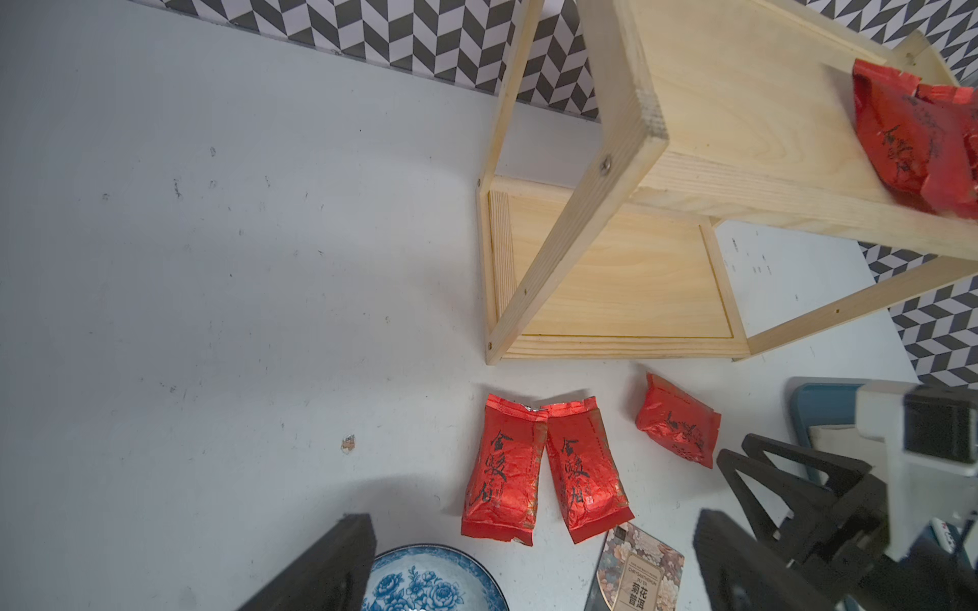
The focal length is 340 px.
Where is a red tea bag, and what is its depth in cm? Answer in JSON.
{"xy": [677, 421], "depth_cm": 32.1}
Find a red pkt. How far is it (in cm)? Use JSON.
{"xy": [500, 493], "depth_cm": 25.5}
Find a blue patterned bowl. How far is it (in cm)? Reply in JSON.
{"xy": [429, 578], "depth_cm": 23.2}
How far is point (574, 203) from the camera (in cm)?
14.8
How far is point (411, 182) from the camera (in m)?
0.349
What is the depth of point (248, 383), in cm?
24.9
